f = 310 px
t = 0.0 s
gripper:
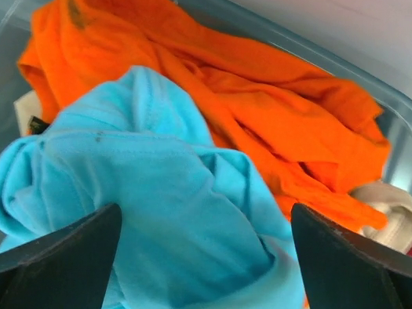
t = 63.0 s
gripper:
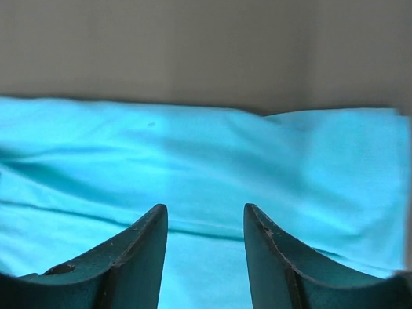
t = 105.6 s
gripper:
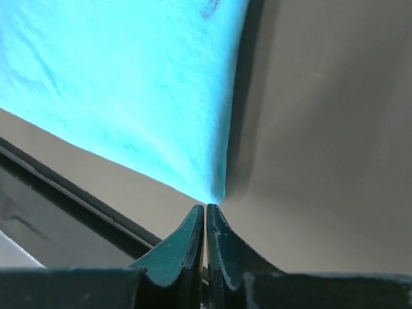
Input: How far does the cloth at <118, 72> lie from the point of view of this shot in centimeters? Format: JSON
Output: {"result_cm": 16.5}
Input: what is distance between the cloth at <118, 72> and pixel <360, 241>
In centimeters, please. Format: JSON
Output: {"result_cm": 14.6}
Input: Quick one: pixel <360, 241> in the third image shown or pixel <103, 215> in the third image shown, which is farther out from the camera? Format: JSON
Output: {"result": "pixel <103, 215> in the third image shown"}
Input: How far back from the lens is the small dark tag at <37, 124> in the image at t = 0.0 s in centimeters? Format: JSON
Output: {"result_cm": 22.2}
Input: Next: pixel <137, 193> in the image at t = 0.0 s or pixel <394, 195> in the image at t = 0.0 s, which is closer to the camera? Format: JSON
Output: {"result": "pixel <137, 193> in the image at t = 0.0 s"}
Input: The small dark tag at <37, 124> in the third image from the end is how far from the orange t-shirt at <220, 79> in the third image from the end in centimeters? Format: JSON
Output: {"result_cm": 13.4}
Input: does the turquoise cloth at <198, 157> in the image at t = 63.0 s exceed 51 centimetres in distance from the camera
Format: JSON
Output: {"result": false}
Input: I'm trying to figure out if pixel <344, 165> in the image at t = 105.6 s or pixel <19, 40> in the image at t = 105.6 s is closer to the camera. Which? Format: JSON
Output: {"result": "pixel <344, 165> in the image at t = 105.6 s"}
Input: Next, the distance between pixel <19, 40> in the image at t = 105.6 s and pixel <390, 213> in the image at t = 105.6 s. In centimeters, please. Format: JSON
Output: {"result_cm": 23.5}
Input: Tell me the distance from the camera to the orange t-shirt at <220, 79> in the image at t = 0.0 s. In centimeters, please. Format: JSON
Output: {"result_cm": 20.6}
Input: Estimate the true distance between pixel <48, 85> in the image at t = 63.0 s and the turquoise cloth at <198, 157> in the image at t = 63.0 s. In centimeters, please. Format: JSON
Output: {"result_cm": 15.7}
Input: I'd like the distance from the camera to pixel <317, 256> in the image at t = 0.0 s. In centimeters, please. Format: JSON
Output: {"result_cm": 11.1}
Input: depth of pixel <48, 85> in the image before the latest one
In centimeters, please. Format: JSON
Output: {"result_cm": 27.8}
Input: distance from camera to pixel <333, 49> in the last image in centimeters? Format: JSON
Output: {"result_cm": 11.4}
